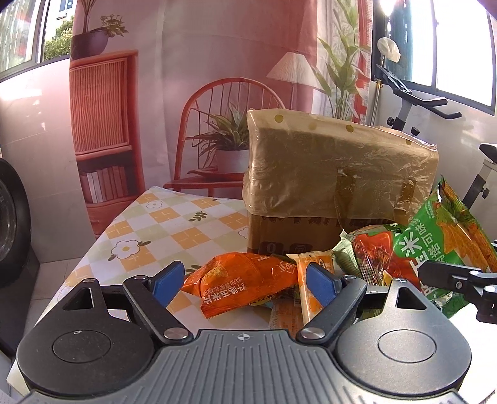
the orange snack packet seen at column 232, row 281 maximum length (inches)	4.6
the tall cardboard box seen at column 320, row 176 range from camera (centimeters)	28.6
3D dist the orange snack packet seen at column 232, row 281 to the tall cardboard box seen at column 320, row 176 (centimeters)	16.9
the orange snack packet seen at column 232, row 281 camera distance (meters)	0.240
